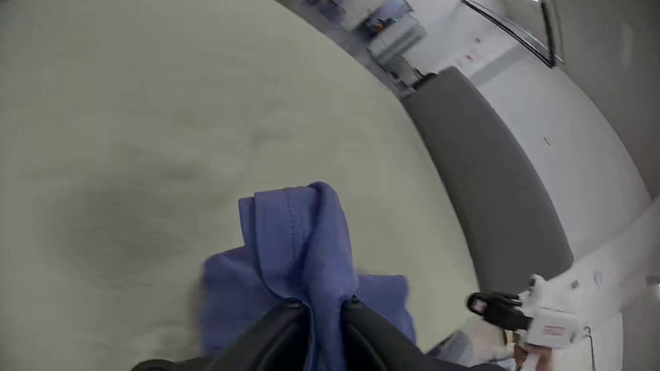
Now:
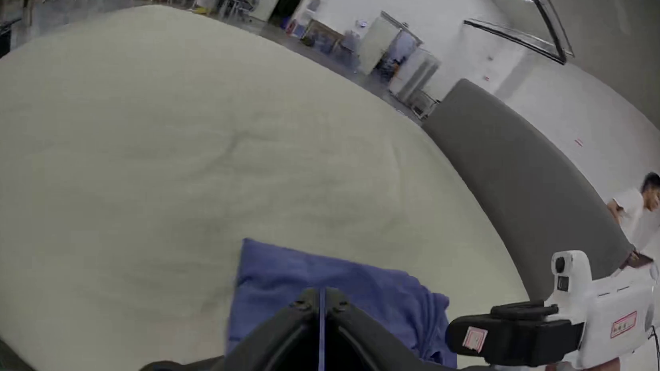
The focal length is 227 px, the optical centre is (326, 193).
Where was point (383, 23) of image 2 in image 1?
out of view
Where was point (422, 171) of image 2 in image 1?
[403, 162]
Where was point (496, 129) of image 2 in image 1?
[476, 127]
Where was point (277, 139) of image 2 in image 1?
[287, 141]
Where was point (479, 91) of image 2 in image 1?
[467, 84]
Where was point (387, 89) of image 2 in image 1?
[367, 49]
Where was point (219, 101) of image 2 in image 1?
[225, 89]
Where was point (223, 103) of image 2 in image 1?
[229, 93]
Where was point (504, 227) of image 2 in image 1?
[466, 219]
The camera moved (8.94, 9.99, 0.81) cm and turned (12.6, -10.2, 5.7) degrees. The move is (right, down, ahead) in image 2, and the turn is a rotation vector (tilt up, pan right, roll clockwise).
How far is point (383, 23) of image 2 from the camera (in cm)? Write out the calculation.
Same point in image 1: out of view, so can't triangulate
Estimated depth ≈ 560.5 cm
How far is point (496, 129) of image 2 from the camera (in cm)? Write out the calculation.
Same point in image 1: (476, 127)
Lens distortion: too large to triangulate
Estimated depth ≈ 98.3 cm
